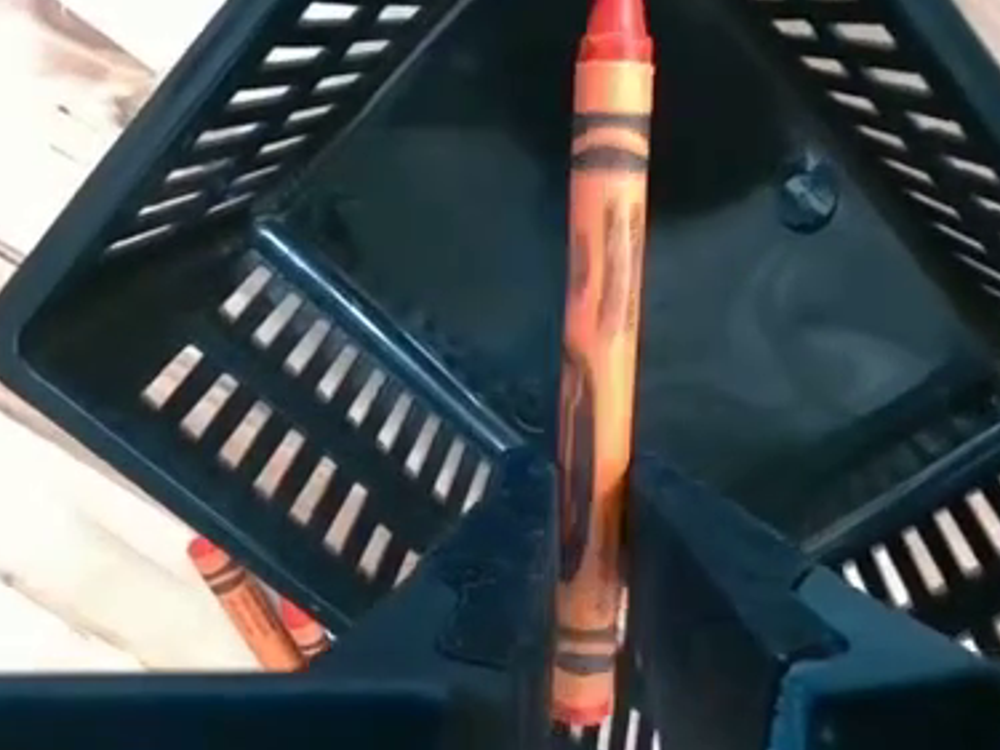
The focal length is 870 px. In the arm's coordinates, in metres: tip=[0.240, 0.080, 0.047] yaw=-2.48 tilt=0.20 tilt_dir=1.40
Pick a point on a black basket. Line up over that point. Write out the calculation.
Black basket: at (316, 209)
Going straight down, the gripper lands at: (602, 488)
Gap right in the image: about -0.055 m
Gap up in the image: about 0.016 m
Image right, in the arm's axes = (cos(yaw), sin(yaw)) = (cos(-2.48), sin(-2.48)) = (-0.789, -0.614)
Image up, in the arm's axes = (-sin(yaw), cos(yaw)) = (0.614, -0.789)
Move = gap right * image right + gap up * image up = -0.055 * (-0.789, -0.614) + 0.016 * (0.614, -0.789) = (0.053, 0.021) m
Target = tip + move = (0.240, 0.080) + (0.053, 0.021) = (0.293, 0.101) m
Distance to move = sqrt(0.053^2 + 0.021^2) = 0.057 m
Lined up to begin with (within 0.02 m)? 0.057 >= 0.02, so no
